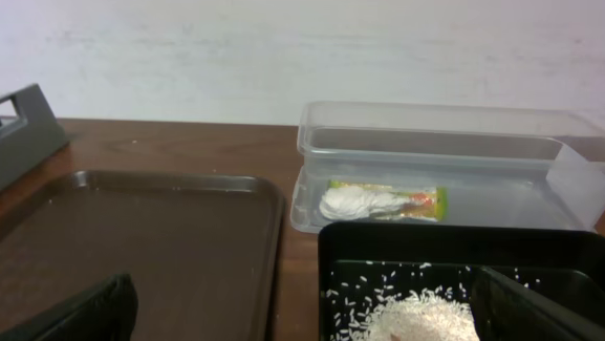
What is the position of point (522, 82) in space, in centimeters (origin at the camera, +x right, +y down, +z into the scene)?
(36.3, -14.5, 56.4)

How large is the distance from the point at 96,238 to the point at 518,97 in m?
0.651

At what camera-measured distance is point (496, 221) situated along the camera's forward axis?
1.215ft

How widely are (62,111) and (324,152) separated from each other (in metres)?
0.554

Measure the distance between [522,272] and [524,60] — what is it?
1.255ft

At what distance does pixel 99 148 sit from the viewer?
524 millimetres

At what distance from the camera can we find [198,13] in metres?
0.531

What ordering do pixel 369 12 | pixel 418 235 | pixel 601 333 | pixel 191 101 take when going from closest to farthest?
pixel 601 333 < pixel 418 235 < pixel 369 12 < pixel 191 101

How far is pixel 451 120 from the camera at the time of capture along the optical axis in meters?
0.569

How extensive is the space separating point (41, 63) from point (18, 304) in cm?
47.5

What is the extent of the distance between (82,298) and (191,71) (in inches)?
21.96

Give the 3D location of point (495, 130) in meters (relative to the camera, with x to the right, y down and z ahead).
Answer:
(0.318, -0.066, 0.564)

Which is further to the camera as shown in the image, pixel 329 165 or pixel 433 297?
pixel 329 165

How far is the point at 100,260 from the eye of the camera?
0.323m

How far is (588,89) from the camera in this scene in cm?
56.5

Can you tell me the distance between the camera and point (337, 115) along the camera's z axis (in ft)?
1.852

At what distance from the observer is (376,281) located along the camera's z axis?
0.309 m

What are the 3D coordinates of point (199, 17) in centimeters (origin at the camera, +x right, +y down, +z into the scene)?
(-16.2, -24.1, 53.4)

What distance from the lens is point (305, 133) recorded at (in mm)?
388

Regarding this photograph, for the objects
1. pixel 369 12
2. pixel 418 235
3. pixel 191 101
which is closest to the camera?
pixel 418 235

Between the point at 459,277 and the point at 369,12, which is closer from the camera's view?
the point at 459,277

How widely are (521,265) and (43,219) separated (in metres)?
0.505

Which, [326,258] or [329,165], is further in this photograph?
[329,165]
